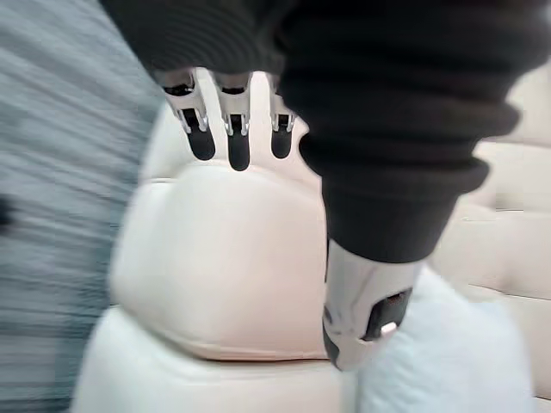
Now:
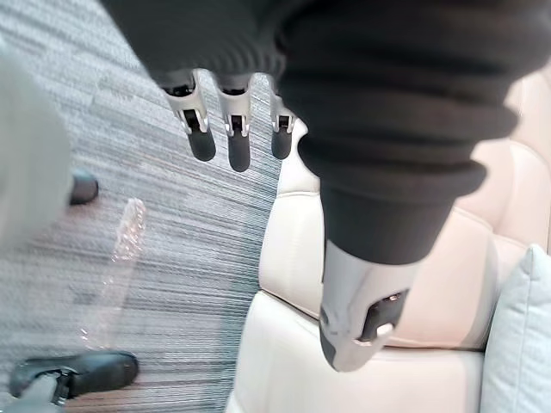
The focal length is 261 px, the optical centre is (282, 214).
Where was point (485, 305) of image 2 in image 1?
hidden
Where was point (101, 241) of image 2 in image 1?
out of view
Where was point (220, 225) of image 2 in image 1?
[52, 221]
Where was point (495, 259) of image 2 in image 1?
hidden
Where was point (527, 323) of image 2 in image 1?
hidden
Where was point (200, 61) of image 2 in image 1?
on the gripper
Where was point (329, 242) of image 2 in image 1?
on the gripper
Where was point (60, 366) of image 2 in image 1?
out of view
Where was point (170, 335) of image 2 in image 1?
out of view
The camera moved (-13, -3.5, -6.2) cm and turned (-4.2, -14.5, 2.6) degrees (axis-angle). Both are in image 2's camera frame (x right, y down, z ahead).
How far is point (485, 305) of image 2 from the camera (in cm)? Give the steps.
Same point in image 1: hidden, so can't triangulate
Depth ≈ 36.7 cm
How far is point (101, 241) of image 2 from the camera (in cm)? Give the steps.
Same point in image 1: out of view, so can't triangulate
Depth ≈ 48.8 cm
